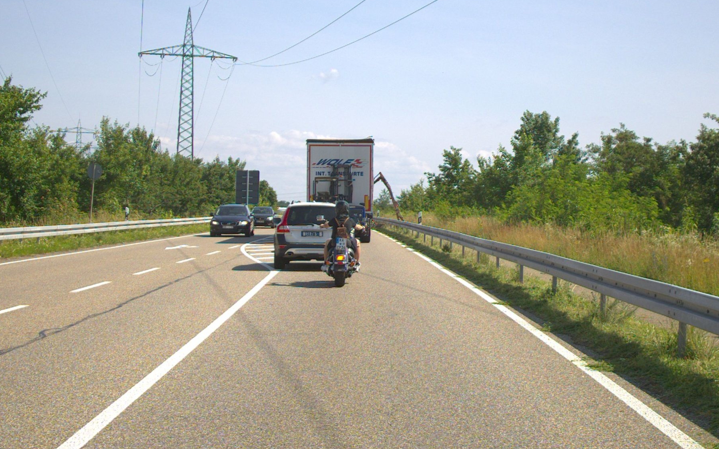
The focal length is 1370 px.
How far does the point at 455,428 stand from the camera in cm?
940

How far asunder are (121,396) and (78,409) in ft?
2.45

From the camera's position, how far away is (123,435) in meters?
8.87

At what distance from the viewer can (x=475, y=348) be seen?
14542 mm

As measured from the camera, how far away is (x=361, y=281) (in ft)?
87.4

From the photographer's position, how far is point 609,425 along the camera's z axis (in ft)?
31.4

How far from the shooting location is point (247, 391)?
11049 mm

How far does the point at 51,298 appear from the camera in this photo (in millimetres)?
21060

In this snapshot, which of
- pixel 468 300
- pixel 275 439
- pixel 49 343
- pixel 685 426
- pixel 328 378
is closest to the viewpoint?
pixel 275 439

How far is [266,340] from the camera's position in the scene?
1516 cm

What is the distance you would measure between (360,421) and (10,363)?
4441 millimetres

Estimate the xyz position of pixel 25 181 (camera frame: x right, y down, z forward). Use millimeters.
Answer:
(-12579, -1594, 51748)

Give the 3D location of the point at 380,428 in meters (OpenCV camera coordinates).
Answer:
(0.14, 1.37, 9.31)

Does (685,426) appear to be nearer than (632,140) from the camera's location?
Yes

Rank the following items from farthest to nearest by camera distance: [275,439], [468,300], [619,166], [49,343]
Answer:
[619,166]
[468,300]
[49,343]
[275,439]

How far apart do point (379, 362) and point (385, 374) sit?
1.01 metres

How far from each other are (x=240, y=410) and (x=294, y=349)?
4.20 metres

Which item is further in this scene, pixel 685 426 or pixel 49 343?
pixel 49 343

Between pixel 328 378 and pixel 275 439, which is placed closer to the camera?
pixel 275 439

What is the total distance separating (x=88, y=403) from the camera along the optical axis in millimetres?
10217

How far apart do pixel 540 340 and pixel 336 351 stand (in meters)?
2.57

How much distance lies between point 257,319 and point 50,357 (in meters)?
4.98

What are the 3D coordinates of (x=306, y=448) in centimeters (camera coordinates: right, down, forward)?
(-33, 138, 848)
